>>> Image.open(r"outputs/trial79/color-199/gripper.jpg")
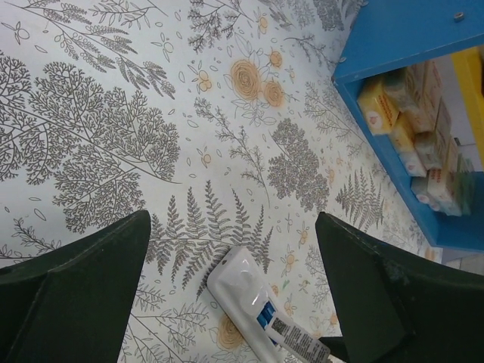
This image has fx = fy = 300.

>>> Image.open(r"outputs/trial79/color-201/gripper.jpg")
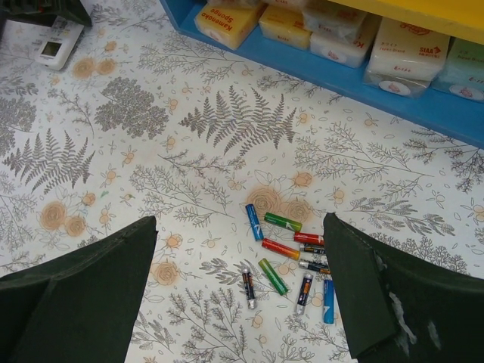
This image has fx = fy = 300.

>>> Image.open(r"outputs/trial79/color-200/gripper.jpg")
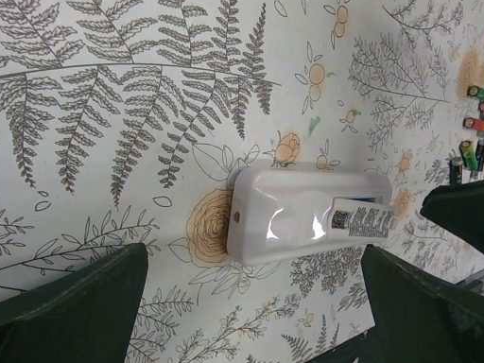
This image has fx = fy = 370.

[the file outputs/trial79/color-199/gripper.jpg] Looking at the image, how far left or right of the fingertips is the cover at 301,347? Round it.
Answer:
6 centimeters to the right, more or less.
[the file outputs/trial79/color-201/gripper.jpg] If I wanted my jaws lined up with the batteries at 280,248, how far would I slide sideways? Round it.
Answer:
4 centimeters to the right to line up with the batteries at 280,248.
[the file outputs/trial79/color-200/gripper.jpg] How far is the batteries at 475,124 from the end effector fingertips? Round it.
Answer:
I'd put it at 32 centimeters.
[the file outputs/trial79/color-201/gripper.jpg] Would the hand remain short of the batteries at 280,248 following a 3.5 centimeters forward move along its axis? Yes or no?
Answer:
Yes.
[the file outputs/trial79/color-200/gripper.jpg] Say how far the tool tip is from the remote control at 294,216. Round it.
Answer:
About 4 centimeters from the remote control at 294,216.
